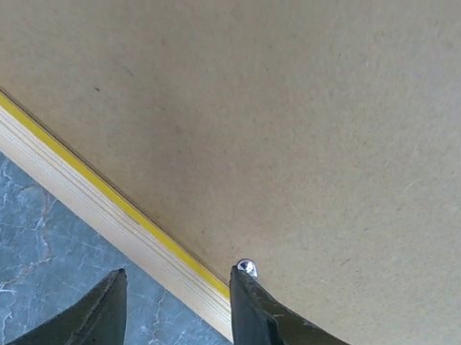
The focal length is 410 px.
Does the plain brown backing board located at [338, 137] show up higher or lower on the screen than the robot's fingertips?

In the photo, the plain brown backing board located at [338, 137] appears higher than the robot's fingertips.

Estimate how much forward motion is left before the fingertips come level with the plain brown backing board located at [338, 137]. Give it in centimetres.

It's 4.9cm.

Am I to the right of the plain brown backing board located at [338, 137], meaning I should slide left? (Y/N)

N

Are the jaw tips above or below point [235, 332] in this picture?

In the picture, the jaw tips are above point [235, 332].

